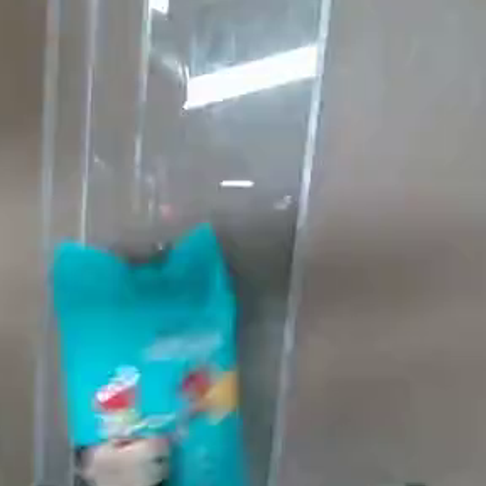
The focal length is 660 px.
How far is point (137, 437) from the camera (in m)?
0.18
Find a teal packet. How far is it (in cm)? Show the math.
Pixel: (147, 328)
Edges: (74, 452), (242, 438)
Size in the image = sqrt((242 - 74)^2 + (452 - 438)^2) = 169 px
Actual size ≈ 4.7 cm
Distance = focal length * actual size / size in the image = 660 * 4.7 / 169 = 18.4 cm
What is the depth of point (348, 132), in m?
0.20
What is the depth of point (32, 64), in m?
0.21
